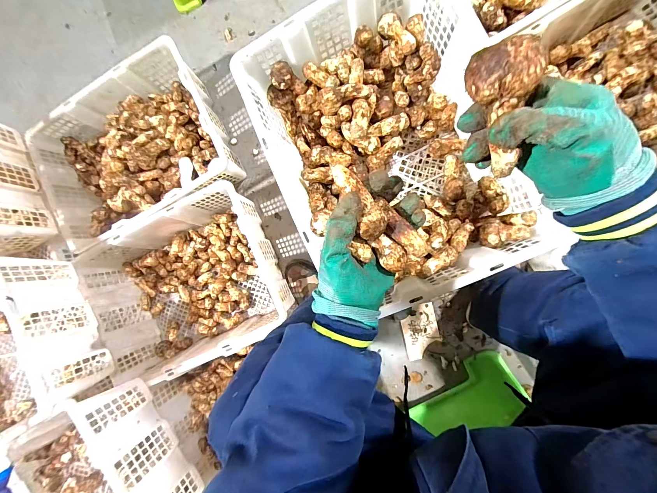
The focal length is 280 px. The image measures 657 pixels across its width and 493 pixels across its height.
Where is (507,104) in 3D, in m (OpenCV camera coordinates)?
(0.133, -0.105, 0.212)

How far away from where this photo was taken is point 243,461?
0.251 m

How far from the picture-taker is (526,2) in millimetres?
600

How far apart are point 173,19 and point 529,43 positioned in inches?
38.59

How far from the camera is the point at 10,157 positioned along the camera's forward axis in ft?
2.130

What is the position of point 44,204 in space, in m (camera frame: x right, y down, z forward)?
(-0.686, -0.102, 0.687)

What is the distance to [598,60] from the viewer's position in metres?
0.600

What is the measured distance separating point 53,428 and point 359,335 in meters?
0.811

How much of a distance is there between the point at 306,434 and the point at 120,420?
0.574 meters

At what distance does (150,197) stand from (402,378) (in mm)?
787

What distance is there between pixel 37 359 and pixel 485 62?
2.830ft

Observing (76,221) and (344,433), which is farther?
(76,221)

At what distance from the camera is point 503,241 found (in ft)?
1.476

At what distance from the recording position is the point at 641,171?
19.7 cm

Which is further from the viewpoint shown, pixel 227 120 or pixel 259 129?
pixel 227 120

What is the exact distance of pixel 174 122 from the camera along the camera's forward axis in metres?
0.705

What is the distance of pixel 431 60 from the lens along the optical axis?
1.560 ft

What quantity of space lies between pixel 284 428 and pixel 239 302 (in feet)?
1.973

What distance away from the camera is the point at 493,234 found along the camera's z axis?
445 mm

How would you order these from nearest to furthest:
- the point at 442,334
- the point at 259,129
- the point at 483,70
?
the point at 483,70 → the point at 259,129 → the point at 442,334

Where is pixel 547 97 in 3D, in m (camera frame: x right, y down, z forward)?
(0.166, -0.113, 0.215)

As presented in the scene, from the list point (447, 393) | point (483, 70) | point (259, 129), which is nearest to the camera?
point (483, 70)
